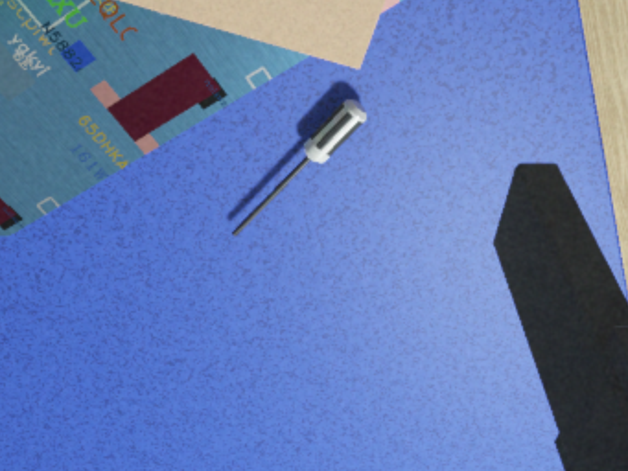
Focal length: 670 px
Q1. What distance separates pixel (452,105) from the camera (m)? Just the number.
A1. 0.418

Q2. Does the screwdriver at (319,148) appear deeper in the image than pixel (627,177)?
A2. no

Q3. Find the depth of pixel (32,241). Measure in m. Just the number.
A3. 0.477

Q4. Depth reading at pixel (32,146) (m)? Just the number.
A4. 0.431

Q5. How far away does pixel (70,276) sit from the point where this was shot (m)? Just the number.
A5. 0.496

